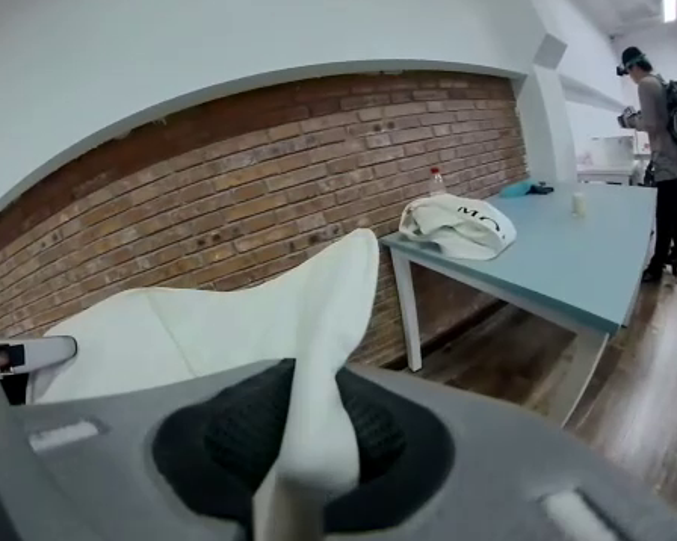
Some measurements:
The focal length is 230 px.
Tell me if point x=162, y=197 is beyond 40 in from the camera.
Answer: no
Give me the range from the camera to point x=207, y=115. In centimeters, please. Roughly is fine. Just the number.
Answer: 60
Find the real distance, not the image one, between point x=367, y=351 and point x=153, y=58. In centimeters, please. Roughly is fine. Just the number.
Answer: 146
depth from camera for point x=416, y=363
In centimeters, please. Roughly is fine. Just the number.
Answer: 119
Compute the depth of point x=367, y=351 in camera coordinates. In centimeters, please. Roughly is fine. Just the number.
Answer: 113
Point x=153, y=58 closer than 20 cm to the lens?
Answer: no
